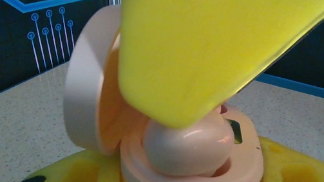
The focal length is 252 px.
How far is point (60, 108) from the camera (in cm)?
47.3
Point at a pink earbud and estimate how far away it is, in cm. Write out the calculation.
Location: (185, 148)
Edges: (146, 154), (234, 139)
Apparent size = √((234 - 146)² + (154 - 139)²) = 89 px
True size ≈ 2.0 cm
Depth = focal length × true size / apparent size = 252 × 2.0 / 89 = 5.7 cm
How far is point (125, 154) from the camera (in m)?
0.063
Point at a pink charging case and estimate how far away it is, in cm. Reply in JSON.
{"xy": [195, 180], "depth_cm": 5.7}
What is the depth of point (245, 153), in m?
0.068
